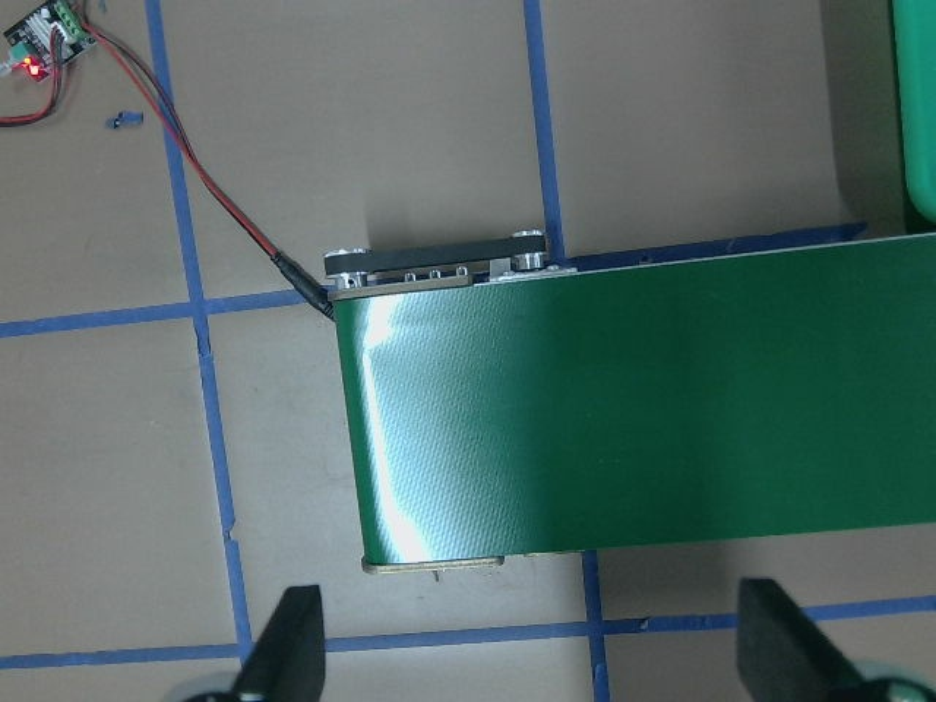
Along the line the hand is pointing, how far ahead of the fingertips does the black connector near 310,288 lie in centimeters?

28.5 cm

For the tool to point directly at the black connector near 310,288, does it move up or down in the camera picture?

up

Quick one: lateral offset from the jaws to the black connector near 310,288 in centimeters?

left 11.9 cm

